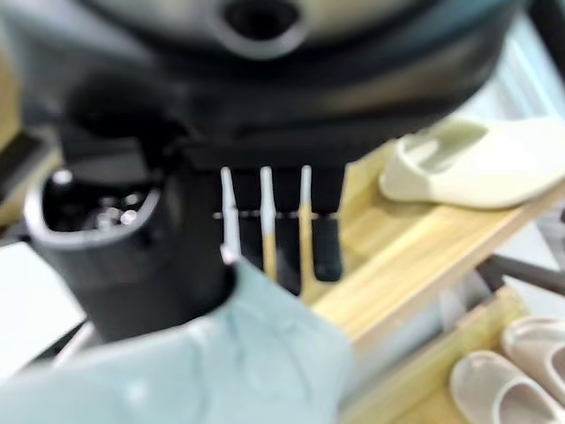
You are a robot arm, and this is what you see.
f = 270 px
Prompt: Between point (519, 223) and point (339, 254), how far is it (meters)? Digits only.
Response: 0.172

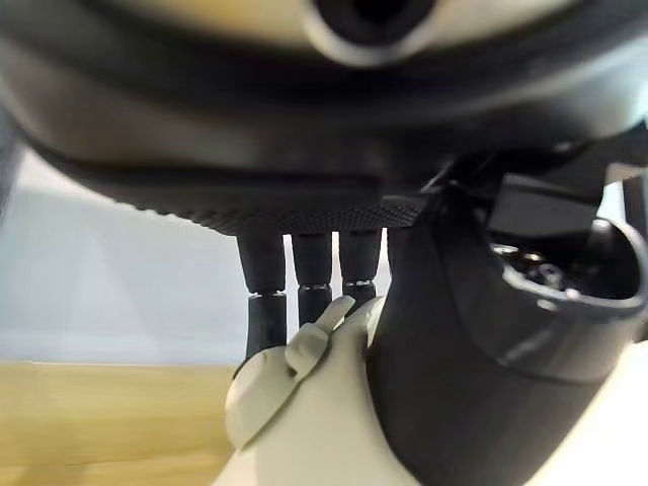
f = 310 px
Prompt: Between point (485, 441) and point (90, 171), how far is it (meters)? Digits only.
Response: 0.098

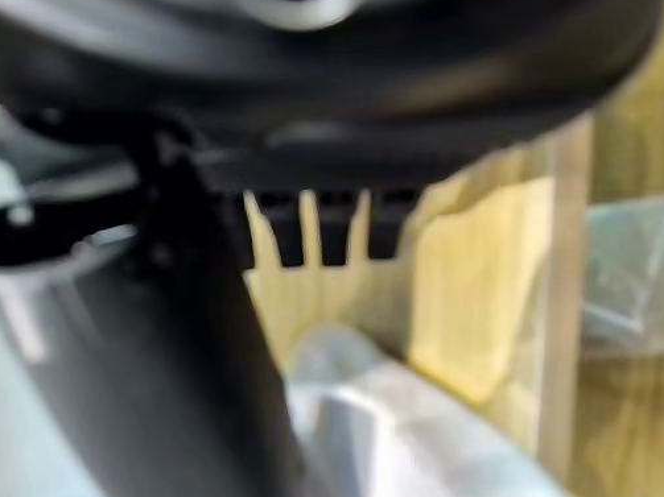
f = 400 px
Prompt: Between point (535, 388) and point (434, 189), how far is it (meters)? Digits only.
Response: 0.080

